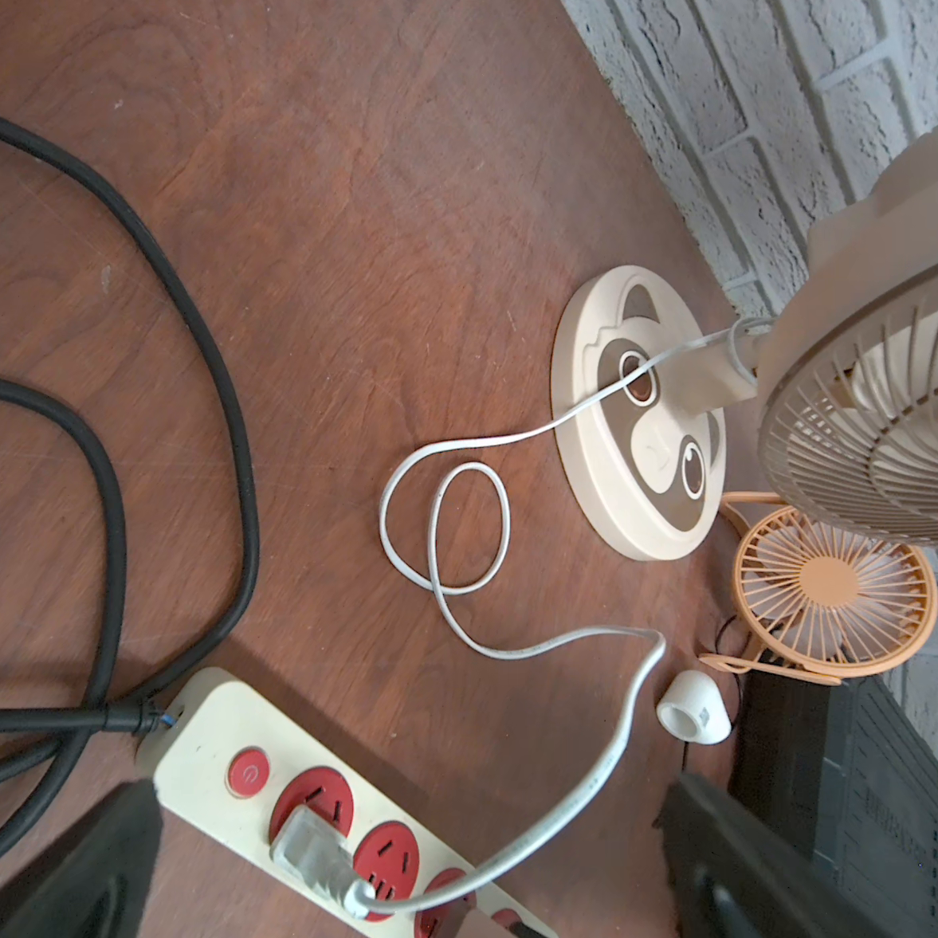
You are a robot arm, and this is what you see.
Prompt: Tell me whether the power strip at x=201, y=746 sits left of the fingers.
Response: yes

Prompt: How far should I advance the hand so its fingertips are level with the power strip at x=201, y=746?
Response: About 0.070 meters.

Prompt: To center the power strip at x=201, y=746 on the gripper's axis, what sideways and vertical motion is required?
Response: 0.076 meters to the left, then 0.074 meters down.

